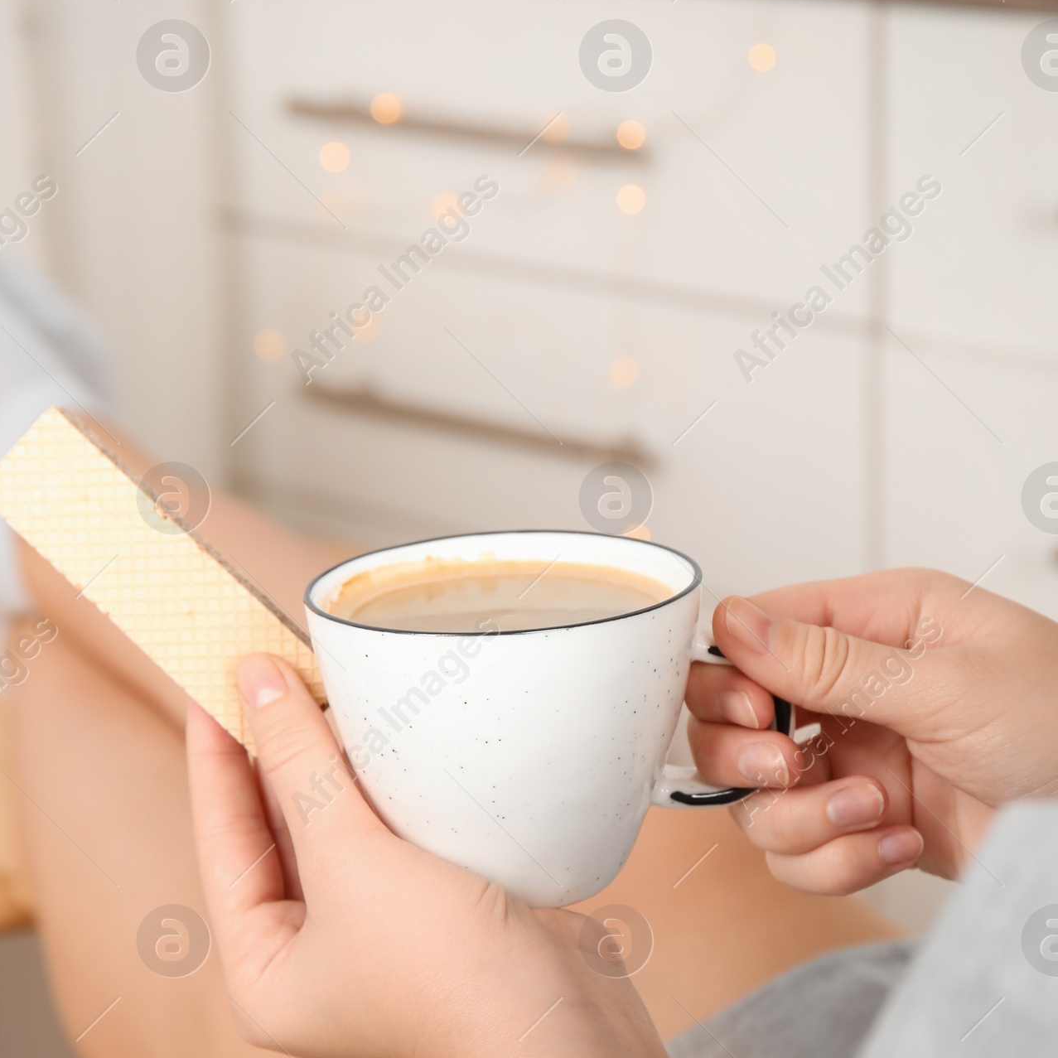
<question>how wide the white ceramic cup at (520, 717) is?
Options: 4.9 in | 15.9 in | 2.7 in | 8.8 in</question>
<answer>4.9 in</answer>
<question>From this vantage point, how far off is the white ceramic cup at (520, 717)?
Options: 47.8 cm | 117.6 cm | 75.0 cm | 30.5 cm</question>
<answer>75.0 cm</answer>
